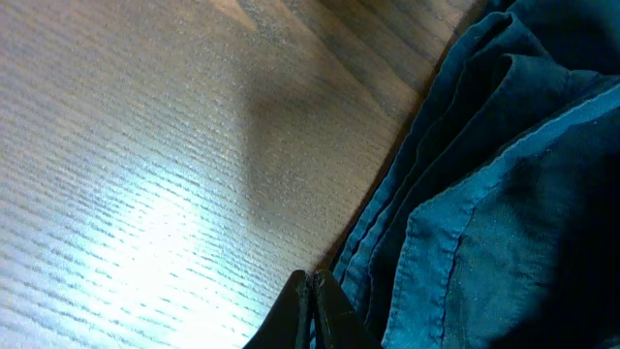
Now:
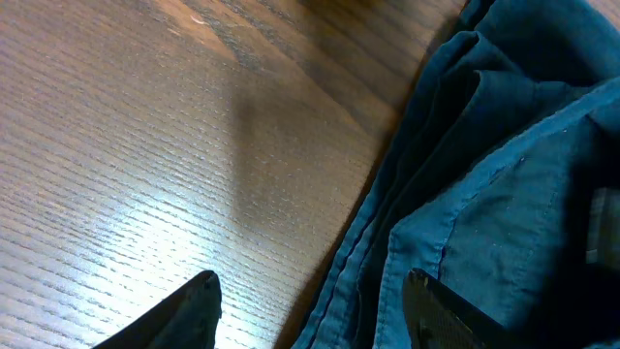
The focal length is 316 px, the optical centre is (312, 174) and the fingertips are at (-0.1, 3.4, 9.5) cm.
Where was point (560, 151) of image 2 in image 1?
[588, 143]
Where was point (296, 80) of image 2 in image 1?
[318, 55]
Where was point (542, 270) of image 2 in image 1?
[558, 265]
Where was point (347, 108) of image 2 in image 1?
[368, 88]
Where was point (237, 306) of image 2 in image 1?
[245, 285]
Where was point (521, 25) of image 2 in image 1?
[555, 10]
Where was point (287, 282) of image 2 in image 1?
[296, 263]
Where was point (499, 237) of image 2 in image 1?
[518, 228]
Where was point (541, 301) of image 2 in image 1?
[554, 296]
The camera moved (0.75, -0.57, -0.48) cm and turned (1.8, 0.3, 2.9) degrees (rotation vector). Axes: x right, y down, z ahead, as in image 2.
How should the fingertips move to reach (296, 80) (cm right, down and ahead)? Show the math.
Match in image 1: (318, 55)
Lens distortion: small
With the camera's turn undone = (318, 55) rotated by (-1.8, -0.3, -2.9) degrees = (311, 66)
Shift in x = 311 - 296 = 15 px
Pixels from centre = 311 - 312 = -1 px
Depth = (focal length * move right - pixels from centre * move ahead) / shift = (316 * 0.75 - (-1) * (-0.48)) / 15 = (237 - 0.48) / 15 = 236.52 / 15 = 15.8 cm
Right of the camera = (x - centre x) * depth / focal length = (296 - 312) * 15.8 / 316 = -0.8 cm
Down from the camera = (y - centre y) * depth / focal length = (80 - 174) * 15.8 / 316 = -4.7 cm
Offset = (right, down, depth) - fingertips = (-0.8, -4.7, 15.8) - (-0.1, 3.4, 9.5) = (-0.7, -8.1, 6.3) cm
Between the fingers? no
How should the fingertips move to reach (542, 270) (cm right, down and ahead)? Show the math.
Match in image 1: (558, 265)
Lens distortion: small
With the camera's turn undone = (558, 265) rotated by (-1.8, -0.3, -2.9) degrees = (562, 263)
Shift in x = 562 - 542 = 20 px
Pixels from centre = 562 - 312 = 250 px
Depth = (focal length * move right - pixels from centre * move ahead) / shift = (316 * 0.75 - 250 * (-0.48)) / 20 = (237 - (-120)) / 20 = 357 / 20 = 17.9 cm
Right of the camera ≈ 13.2 cm
Down from the camera ≈ 5.5 cm
Offset = (right, down, depth) - fingertips = (13.2, 5.5, 17.9) - (-0.1, 3.4, 9.5) = (13.3, 2.1, 8.4) cm
Between the fingers? no
